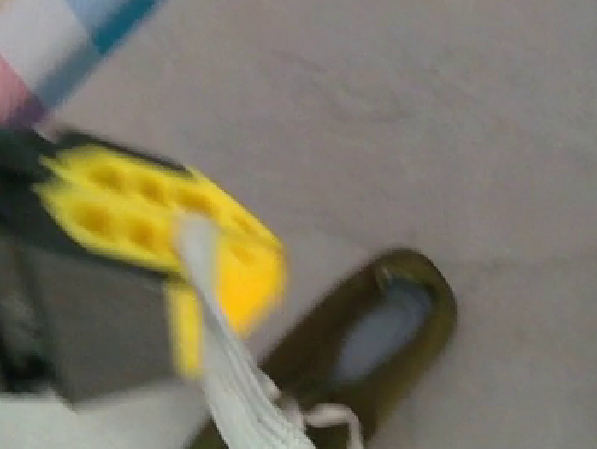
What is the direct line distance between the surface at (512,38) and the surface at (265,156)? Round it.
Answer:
22 cm.
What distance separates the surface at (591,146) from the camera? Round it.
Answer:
48 cm.
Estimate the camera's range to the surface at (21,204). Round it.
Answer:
16 cm.
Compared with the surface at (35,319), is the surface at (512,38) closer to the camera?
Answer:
No.
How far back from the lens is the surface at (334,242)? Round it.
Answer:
49 cm.
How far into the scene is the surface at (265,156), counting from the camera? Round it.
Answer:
56 cm.
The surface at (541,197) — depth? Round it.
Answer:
46 cm.
